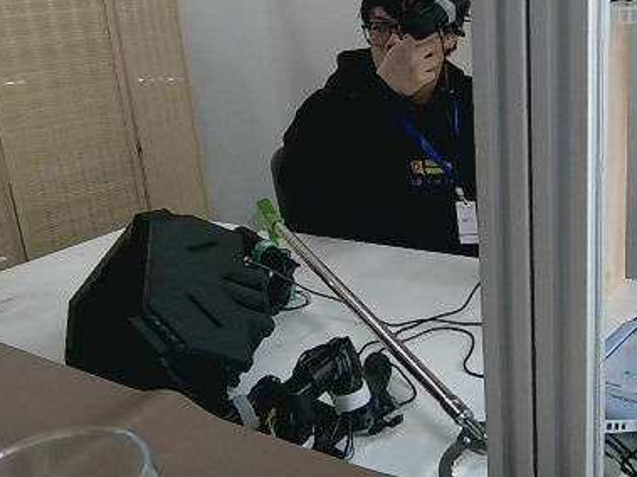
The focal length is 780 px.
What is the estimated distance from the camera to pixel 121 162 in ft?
7.725

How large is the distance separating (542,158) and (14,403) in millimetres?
560

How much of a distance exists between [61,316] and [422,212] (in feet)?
2.079

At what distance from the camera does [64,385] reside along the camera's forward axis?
29.80 inches

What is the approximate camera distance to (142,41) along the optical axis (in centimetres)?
238.7

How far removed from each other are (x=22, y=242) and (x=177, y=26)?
0.883 meters

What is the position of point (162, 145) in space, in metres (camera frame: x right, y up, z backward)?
(-0.496, 0.297, -2.498)

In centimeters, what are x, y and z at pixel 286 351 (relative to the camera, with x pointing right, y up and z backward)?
(-4.1, -14.7, -101.2)

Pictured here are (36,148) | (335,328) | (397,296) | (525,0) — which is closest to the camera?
(525,0)

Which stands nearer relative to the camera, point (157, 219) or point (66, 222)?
point (157, 219)

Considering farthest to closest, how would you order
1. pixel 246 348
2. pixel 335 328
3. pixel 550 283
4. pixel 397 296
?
pixel 397 296 > pixel 335 328 > pixel 246 348 > pixel 550 283

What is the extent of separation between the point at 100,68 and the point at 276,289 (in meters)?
1.399

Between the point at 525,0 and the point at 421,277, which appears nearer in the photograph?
the point at 525,0

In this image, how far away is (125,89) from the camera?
2.334 metres

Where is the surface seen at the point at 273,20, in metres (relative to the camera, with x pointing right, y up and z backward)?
(-0.170, 0.822, -2.941)

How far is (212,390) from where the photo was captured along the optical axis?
31.98 inches

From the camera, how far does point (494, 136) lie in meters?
0.401

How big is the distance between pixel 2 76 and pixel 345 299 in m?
1.415

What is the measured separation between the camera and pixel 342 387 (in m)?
0.723

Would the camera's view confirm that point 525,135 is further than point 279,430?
No

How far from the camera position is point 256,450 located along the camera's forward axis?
0.608 metres

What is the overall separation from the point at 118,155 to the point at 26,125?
1.001 feet

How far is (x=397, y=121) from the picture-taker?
1.378 m
